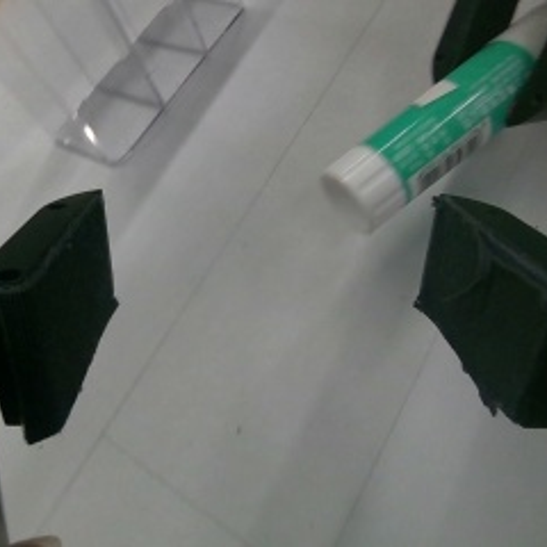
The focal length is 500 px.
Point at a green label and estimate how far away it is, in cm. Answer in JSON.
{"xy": [447, 124], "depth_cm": 14.7}
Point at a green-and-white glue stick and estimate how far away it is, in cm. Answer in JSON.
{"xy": [420, 144], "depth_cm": 14.6}
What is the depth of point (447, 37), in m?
0.165
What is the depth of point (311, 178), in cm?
21.5
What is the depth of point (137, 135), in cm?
25.8
